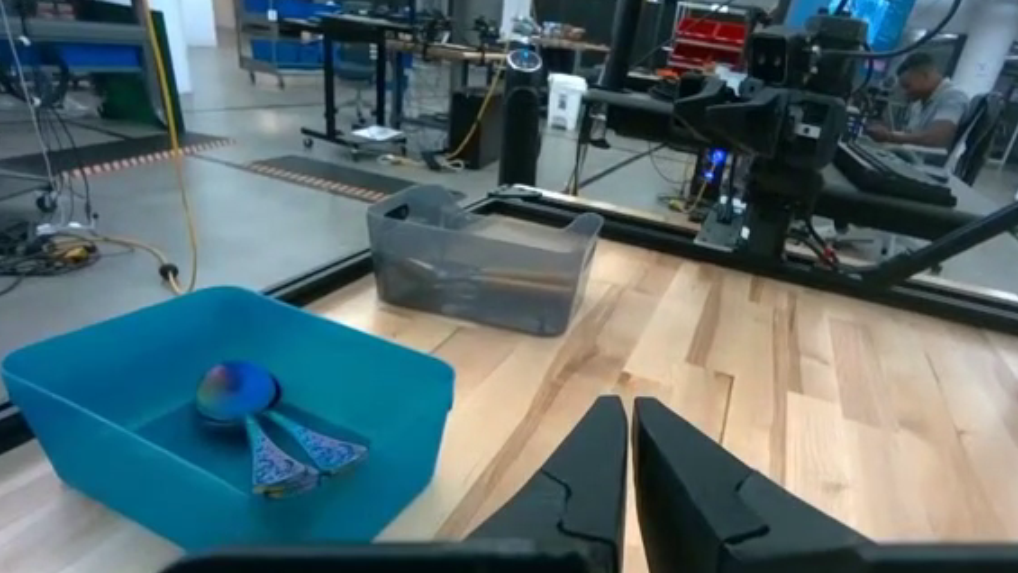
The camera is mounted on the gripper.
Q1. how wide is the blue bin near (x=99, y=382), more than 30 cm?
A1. no

